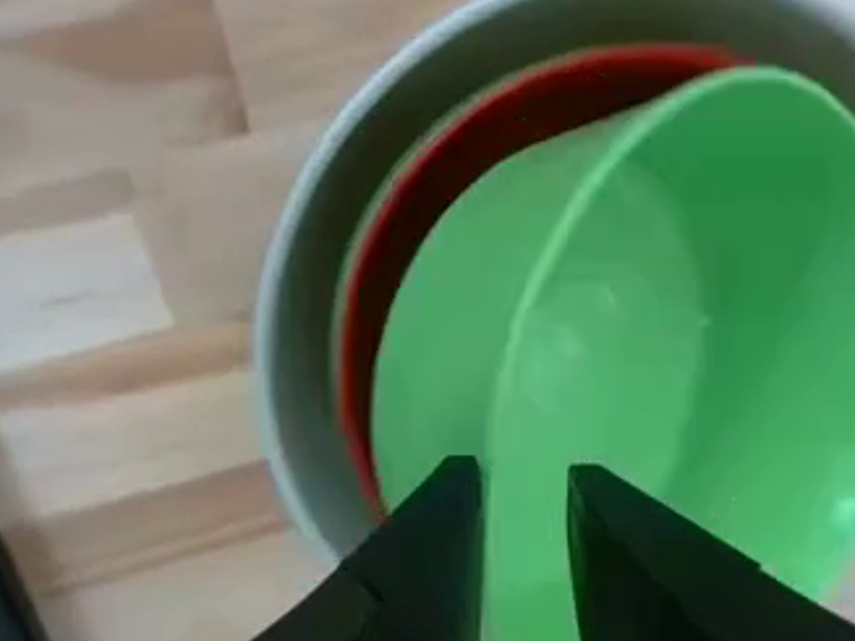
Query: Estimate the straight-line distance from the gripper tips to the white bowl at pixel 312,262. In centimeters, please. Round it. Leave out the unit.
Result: 15
